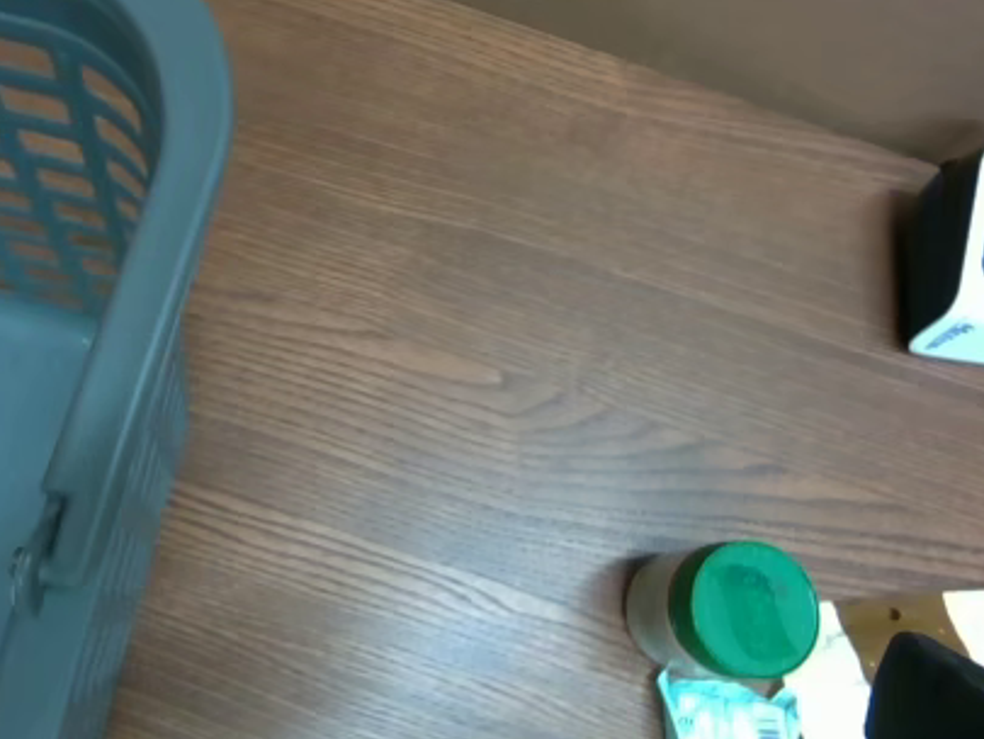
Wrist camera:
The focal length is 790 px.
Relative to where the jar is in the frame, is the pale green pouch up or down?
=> down
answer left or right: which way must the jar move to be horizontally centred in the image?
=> left
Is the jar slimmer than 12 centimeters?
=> yes
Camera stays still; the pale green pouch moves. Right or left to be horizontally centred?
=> left
